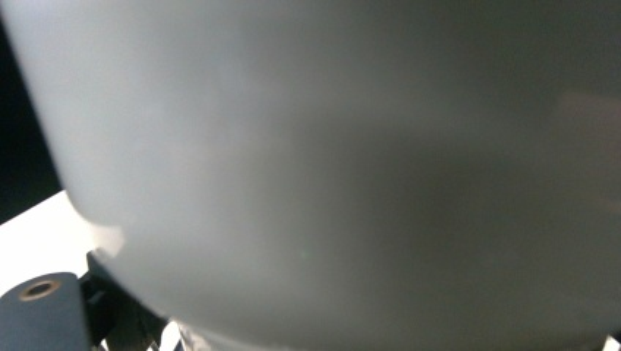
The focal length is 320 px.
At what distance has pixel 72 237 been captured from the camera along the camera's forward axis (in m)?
0.34

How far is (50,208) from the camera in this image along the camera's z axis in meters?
0.38

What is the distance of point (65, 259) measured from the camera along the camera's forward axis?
31.6 centimetres

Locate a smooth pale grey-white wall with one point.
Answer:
(330,168)
